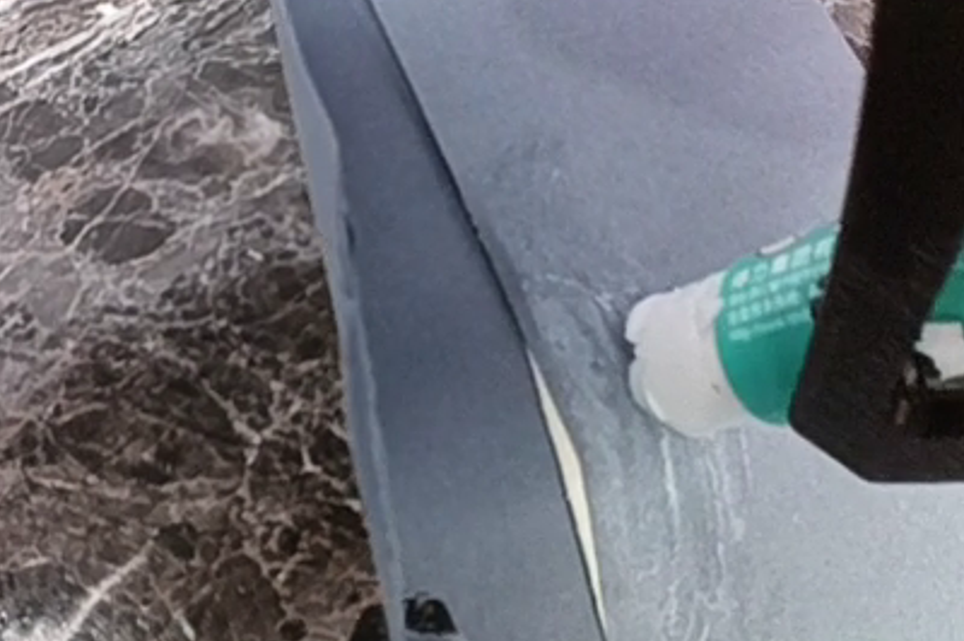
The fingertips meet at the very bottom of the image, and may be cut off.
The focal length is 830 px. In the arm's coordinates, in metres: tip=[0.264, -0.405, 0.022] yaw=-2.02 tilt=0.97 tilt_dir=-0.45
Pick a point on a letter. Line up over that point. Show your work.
Letter: pixel (569, 473)
Going straight down, the gripper lands at: (405, 639)
Gap right in the picture ≈ 0.024 m
Gap up in the picture ≈ 0.022 m
Picture right, in the arm's axes = (cos(yaw), sin(yaw)) = (cos(-2.02), sin(-2.02)) = (-0.434, -0.901)
Picture up, in the arm's axes = (-sin(yaw), cos(yaw)) = (0.901, -0.434)
Move = gap right × picture right + gap up × picture up = 0.024 × (-0.434, -0.901) + 0.022 × (0.901, -0.434) = (0.009, -0.031) m
Goal = tip + move = (0.264, -0.405) + (0.009, -0.031) = (0.273, -0.436) m
Length of the move = √(0.009² + (-0.031)²) = 0.032 m
Lined up before the move (within 0.02 m)? 0.032 ≥ 0.02, so no
